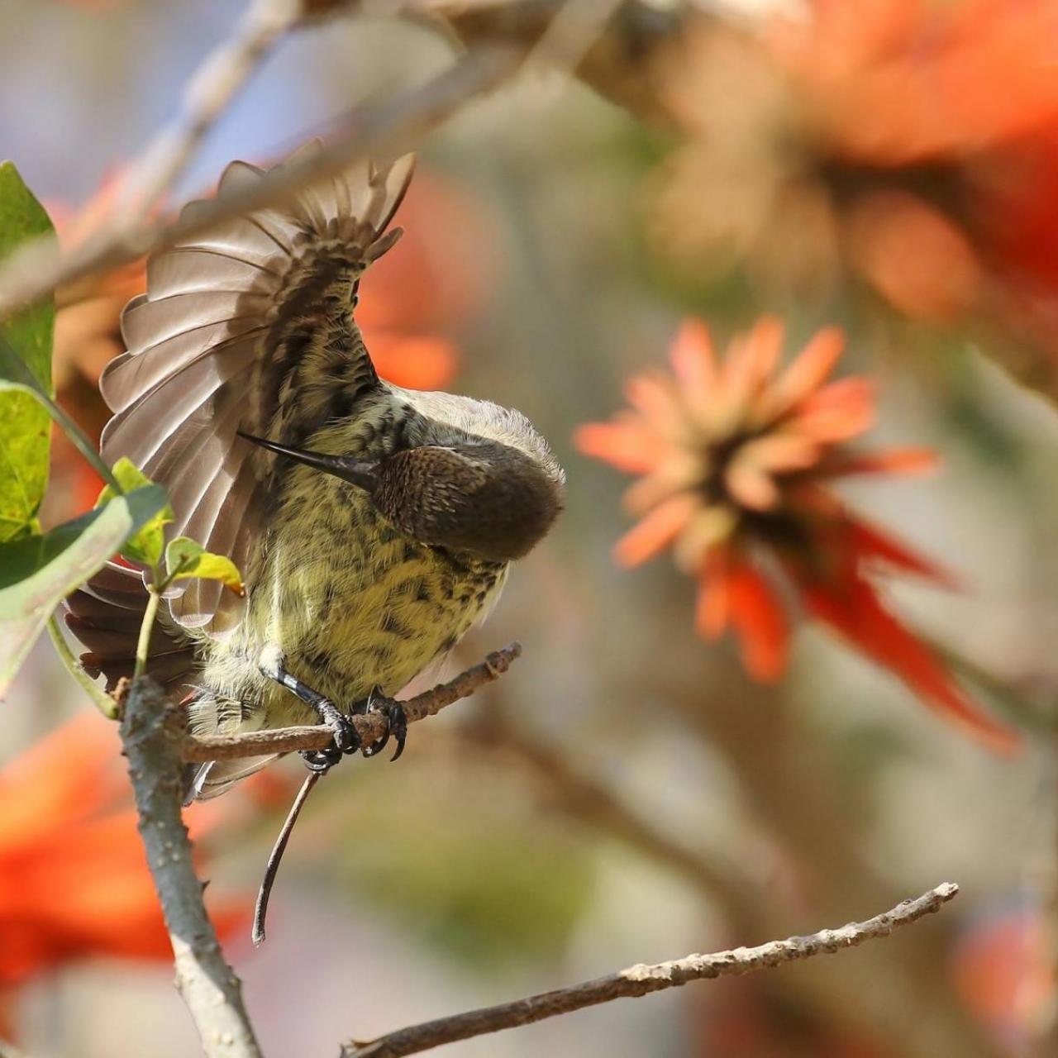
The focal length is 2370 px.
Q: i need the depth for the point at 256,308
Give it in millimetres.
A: 289
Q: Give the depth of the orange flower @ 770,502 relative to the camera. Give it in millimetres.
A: 307
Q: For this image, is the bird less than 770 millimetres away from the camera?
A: yes
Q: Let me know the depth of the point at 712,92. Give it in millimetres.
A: 320
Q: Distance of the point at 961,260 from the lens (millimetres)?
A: 314
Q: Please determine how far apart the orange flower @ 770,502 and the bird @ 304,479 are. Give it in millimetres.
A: 61
